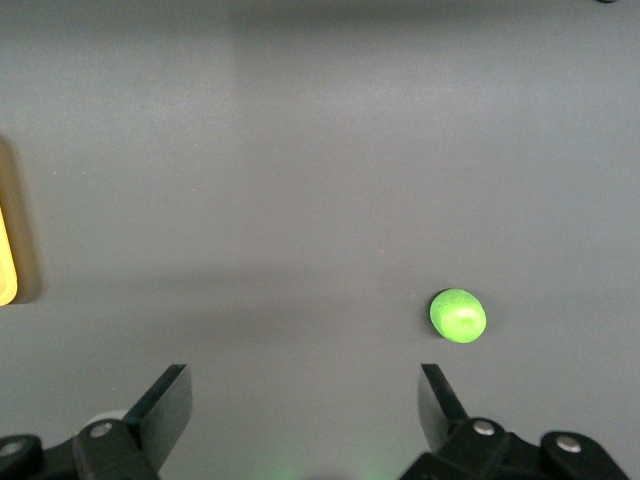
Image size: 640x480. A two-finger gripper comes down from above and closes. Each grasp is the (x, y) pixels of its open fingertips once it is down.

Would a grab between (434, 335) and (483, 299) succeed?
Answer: Yes

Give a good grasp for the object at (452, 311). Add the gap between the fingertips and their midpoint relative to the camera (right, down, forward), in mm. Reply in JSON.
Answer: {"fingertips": [[432, 332], [481, 295]], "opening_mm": 90, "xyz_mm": [197, 107, 566]}

